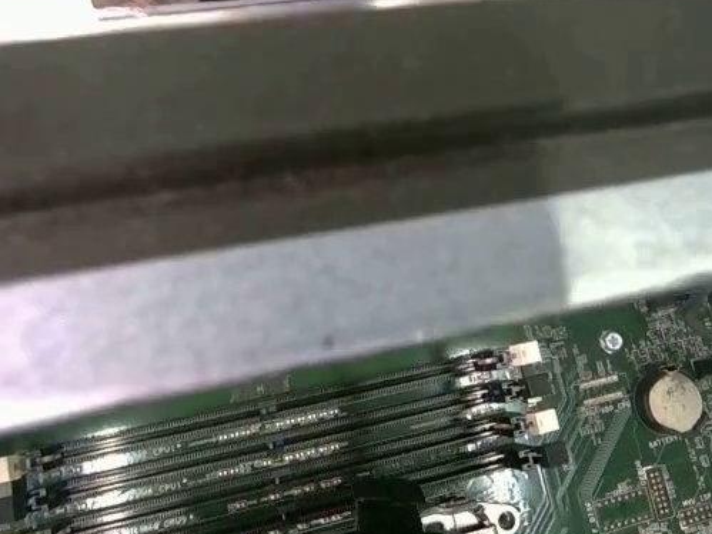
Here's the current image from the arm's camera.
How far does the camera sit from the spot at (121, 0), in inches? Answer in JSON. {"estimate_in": 8.3}
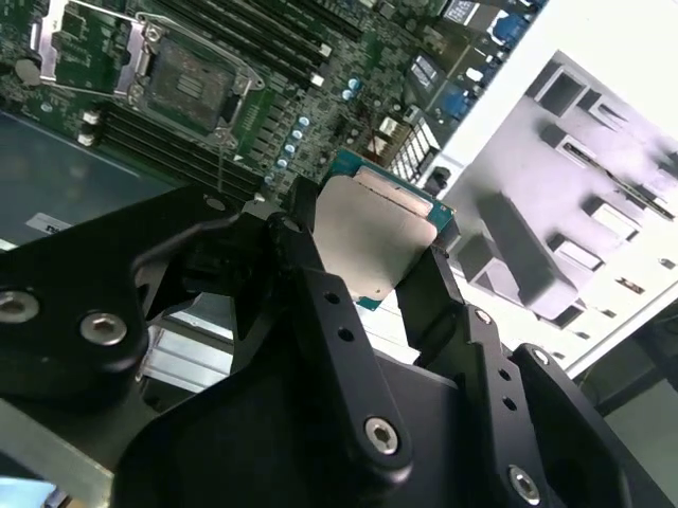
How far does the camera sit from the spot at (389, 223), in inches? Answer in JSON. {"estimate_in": 5.7}
